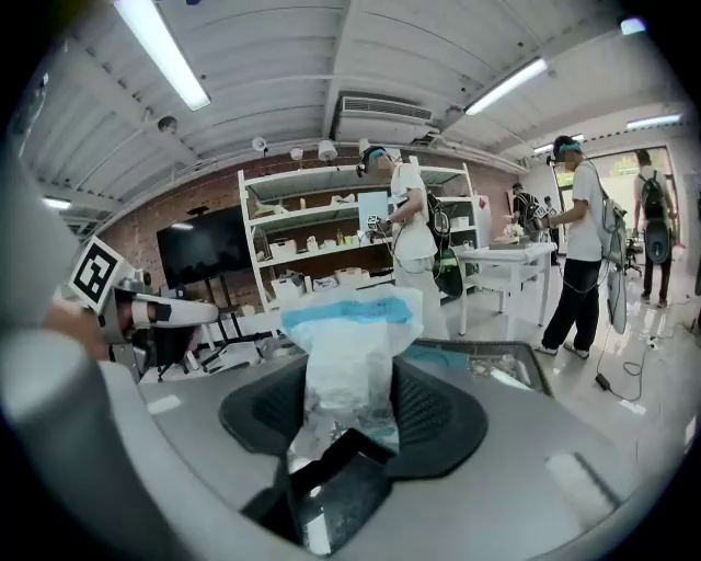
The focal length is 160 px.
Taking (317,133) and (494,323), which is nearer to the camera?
(494,323)

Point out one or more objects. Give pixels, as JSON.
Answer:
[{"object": "clear plastic bag", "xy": [349, 351]}]

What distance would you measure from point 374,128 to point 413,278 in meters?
2.161

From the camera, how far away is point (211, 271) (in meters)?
1.525

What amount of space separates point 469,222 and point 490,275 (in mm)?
1435

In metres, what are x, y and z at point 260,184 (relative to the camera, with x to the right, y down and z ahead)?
(-0.957, -0.949, 1.439)

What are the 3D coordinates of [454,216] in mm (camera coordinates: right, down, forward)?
(1630, -979, 2346)

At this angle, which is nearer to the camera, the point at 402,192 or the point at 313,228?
the point at 402,192

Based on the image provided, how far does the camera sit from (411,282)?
3.580 feet

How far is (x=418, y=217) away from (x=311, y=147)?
2011 millimetres

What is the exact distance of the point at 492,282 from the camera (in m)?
1.087

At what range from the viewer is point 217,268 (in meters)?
1.542

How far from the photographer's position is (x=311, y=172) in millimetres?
1504

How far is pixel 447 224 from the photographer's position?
1.032 m

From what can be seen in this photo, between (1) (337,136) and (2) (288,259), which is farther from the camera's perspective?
(1) (337,136)

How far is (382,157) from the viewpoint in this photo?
3.397 feet

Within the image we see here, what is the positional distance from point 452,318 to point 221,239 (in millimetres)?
2809

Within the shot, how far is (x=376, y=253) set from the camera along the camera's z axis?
242.4cm
